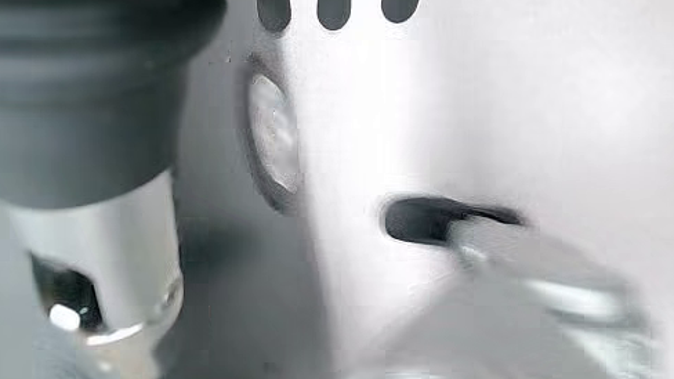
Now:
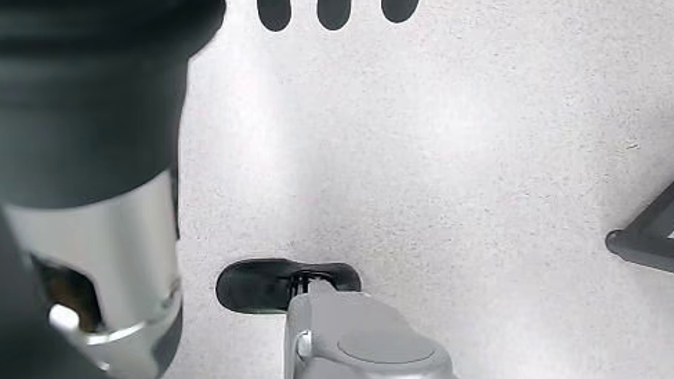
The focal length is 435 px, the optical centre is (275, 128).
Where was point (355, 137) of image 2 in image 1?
[527, 83]
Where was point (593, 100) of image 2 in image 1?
out of view
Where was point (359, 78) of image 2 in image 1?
[536, 20]
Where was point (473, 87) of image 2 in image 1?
out of view
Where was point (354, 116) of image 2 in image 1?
[527, 61]
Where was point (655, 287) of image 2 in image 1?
out of view
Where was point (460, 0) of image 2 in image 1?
out of view
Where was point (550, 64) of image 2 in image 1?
out of view
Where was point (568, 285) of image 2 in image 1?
out of view
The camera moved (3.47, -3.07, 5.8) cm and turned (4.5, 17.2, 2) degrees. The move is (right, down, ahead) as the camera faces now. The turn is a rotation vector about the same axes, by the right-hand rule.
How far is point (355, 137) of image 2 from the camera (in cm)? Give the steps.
Same point in image 1: (527, 83)
Lens distortion: small
With the camera's turn undone = (527, 83) rotated by (-4.5, -17.2, -2) degrees = (373, 115)
Shift in y = 115 − 137 = -22 px
Pixels from centre = 115 − 128 = -13 px
Depth = (focal length × move down − pixels from centre × move ahead) / shift = (435 × (-3.07) − (-13) × 5.8) / (-22) = (-1335.45 − (-75.4)) / (-22) = -1260.05 / (-22) = 57.3 cm
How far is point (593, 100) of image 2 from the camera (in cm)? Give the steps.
Same point in image 1: out of view, so can't triangulate
Estimated depth ≈ 57.9 cm
